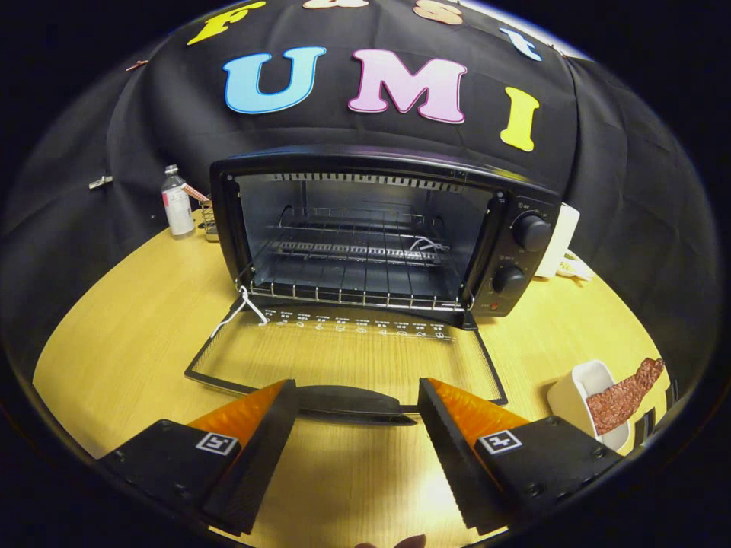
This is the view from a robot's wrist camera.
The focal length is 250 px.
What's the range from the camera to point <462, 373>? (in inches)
8.4 inches
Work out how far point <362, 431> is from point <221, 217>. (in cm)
25.4 centimetres
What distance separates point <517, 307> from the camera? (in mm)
300 millimetres
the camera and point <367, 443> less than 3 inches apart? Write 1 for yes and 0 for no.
0
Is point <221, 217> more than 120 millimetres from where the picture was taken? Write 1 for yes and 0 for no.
1
